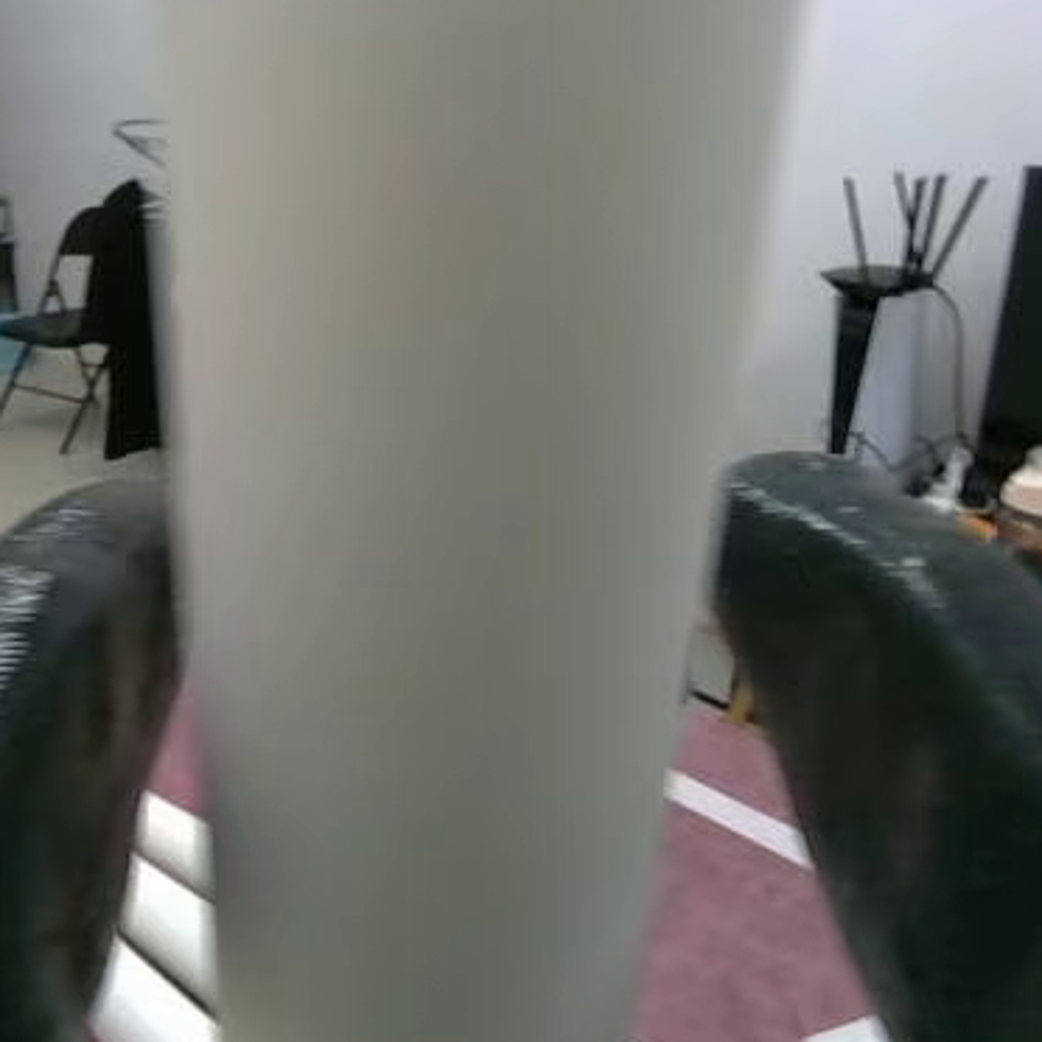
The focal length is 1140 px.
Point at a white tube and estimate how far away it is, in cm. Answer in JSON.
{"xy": [483, 12], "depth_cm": 5.5}
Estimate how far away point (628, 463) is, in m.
0.064
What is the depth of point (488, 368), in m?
0.061
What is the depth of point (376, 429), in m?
0.063
